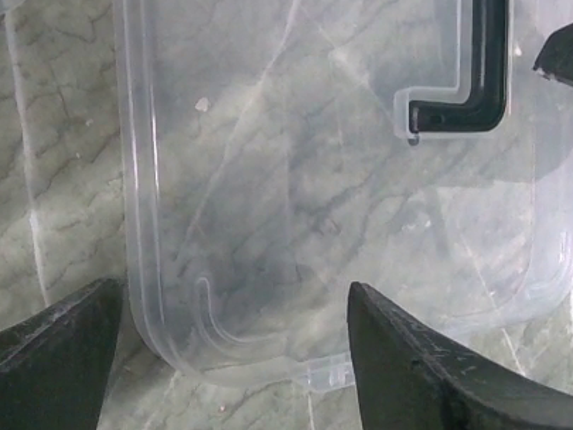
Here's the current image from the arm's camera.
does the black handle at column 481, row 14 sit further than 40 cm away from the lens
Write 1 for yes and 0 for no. 0
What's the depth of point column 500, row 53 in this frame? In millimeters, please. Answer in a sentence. Along the camera's viewing axis, point column 500, row 53 is 185 mm out.
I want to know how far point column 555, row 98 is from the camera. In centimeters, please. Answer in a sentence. Looking through the camera, point column 555, row 98 is about 23.7 cm away.
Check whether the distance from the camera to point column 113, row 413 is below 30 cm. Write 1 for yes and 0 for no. 1
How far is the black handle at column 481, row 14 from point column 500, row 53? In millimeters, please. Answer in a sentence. The straight-line distance between the black handle at column 481, row 14 and point column 500, row 53 is 14 mm.
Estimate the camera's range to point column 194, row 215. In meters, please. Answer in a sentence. The camera sees point column 194, row 215 at a depth of 0.160 m.
